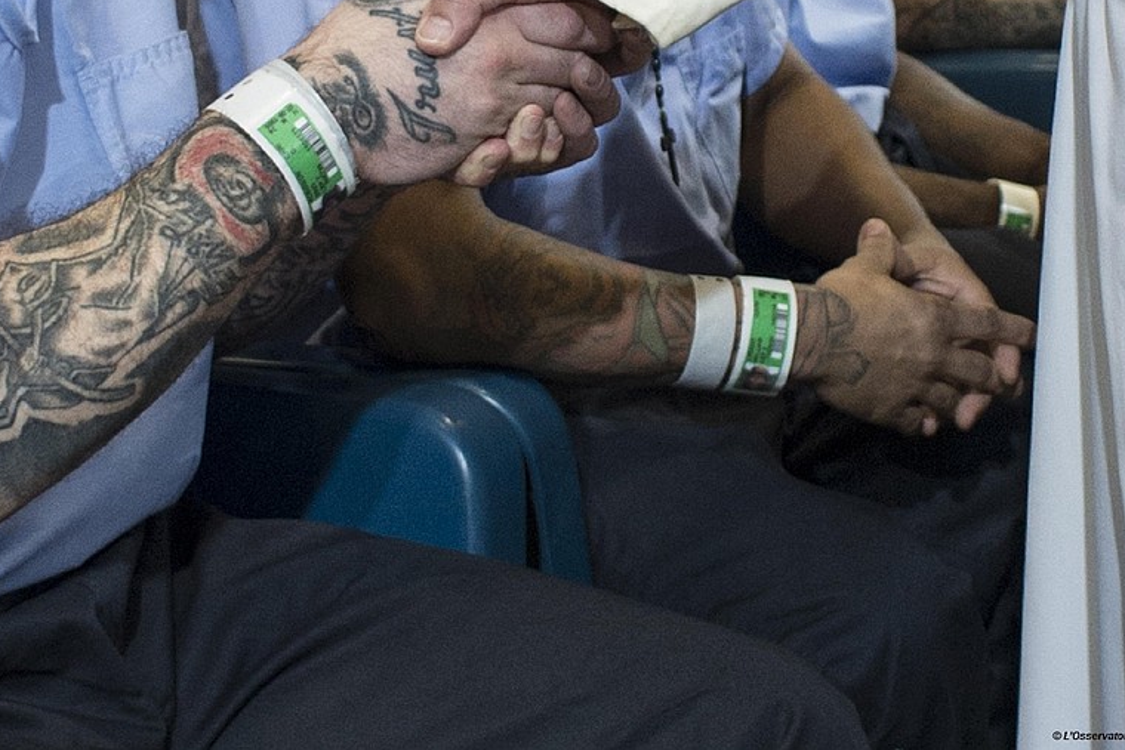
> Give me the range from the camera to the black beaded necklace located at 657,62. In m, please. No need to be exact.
1.58m
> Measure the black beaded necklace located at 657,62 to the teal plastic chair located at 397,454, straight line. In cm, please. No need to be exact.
33cm
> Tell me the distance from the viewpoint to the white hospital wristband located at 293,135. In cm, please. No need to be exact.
122cm
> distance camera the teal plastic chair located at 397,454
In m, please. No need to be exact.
1.38m
